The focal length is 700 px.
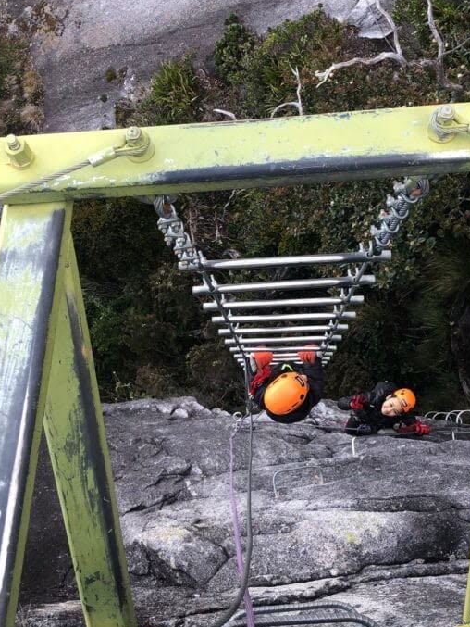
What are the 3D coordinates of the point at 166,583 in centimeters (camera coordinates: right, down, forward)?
(-61, 238, 609)

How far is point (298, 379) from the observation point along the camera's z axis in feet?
18.2

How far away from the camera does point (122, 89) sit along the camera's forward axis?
1579cm

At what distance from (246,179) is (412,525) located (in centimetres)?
429

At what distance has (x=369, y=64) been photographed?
9.84 meters

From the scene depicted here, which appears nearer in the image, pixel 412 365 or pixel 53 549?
pixel 53 549

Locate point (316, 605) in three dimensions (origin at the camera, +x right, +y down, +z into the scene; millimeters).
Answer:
(436, 1550, 3647)

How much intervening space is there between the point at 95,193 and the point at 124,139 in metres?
0.24

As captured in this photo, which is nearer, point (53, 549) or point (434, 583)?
point (434, 583)

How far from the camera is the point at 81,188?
2.73m

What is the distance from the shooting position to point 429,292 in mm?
10870

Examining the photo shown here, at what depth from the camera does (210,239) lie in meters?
12.4

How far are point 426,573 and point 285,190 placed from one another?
6440 mm

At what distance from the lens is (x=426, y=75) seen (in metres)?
9.46

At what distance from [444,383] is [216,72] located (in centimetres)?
794

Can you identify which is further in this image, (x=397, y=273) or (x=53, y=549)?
(x=397, y=273)

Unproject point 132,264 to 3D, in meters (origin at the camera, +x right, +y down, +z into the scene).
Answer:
(-1.90, -0.91, 13.09)

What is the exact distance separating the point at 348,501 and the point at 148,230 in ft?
25.1

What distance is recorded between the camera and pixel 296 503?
21.8 ft

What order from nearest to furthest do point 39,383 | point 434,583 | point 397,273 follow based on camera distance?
point 39,383, point 434,583, point 397,273

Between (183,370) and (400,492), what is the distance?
6.84 meters

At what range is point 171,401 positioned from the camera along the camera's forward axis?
962 centimetres

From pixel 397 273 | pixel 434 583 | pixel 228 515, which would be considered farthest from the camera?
pixel 397 273
